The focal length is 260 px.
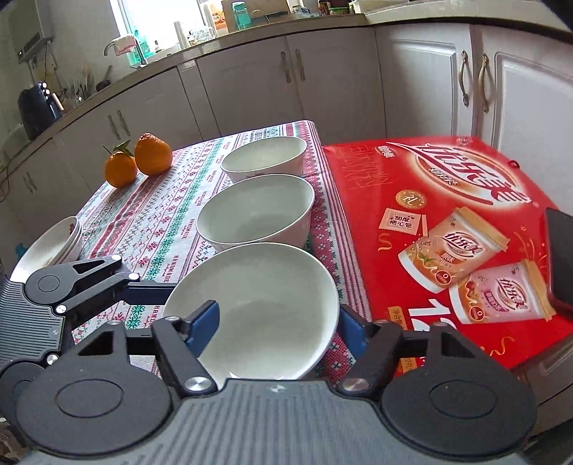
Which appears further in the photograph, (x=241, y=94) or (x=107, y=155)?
(x=107, y=155)

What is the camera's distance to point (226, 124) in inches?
41.69

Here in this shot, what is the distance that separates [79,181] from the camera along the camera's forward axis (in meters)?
1.152

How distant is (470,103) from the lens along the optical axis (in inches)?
17.27

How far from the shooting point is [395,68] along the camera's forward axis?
30.00 inches

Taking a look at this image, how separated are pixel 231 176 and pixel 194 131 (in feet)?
3.063

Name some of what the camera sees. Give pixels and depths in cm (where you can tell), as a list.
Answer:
- patterned tablecloth (161, 214): 37.1 cm
- dark phone (561, 260)
- red box (446, 211): 26.1 cm

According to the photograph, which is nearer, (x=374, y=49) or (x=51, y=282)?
(x=51, y=282)

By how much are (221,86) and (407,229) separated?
1.007 m

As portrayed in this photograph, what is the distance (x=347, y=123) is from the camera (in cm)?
107.0

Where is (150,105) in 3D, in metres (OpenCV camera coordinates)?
(-0.558, -0.614, 0.959)

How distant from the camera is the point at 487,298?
0.177 m

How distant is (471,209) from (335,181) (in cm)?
18.5

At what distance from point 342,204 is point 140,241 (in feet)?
0.880

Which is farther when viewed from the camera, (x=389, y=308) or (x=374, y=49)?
(x=374, y=49)

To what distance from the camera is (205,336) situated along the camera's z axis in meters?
0.112

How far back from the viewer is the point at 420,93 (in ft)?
2.192

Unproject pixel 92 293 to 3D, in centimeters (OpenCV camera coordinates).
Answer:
(-11.9, 3.1, 14.1)
